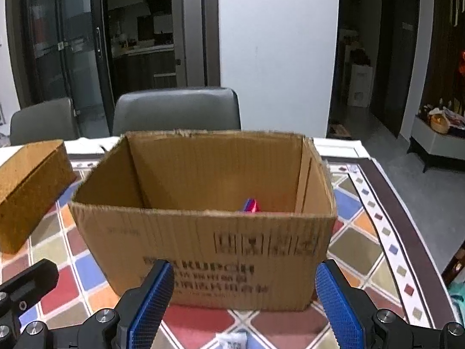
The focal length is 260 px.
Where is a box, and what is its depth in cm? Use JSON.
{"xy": [168, 195], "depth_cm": 36.1}
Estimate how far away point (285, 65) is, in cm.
121.4
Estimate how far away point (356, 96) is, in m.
3.118
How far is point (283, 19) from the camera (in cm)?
107.2
